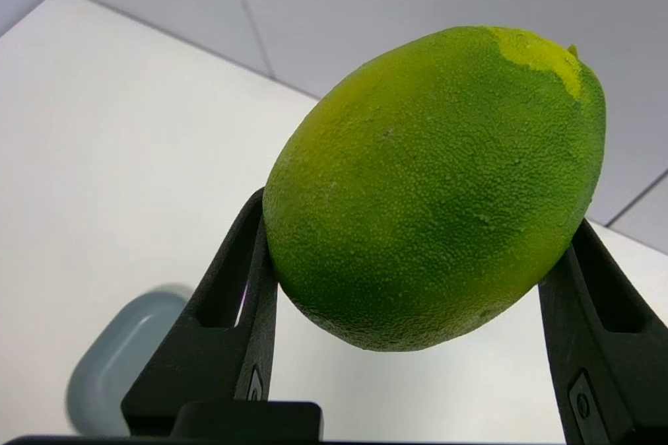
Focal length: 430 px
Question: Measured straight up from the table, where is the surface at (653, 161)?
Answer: Around 117 mm

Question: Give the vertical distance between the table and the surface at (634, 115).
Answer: Around 153 mm

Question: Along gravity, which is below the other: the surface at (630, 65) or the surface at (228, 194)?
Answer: The surface at (228, 194)

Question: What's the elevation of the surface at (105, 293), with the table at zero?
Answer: Around 0 mm

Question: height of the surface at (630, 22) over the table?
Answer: Around 218 mm

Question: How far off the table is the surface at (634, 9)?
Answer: Around 227 mm

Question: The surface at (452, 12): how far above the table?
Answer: Around 185 mm

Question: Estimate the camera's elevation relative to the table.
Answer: Around 400 mm

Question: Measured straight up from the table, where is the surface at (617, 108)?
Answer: Around 154 mm

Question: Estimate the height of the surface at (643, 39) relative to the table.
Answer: Around 212 mm

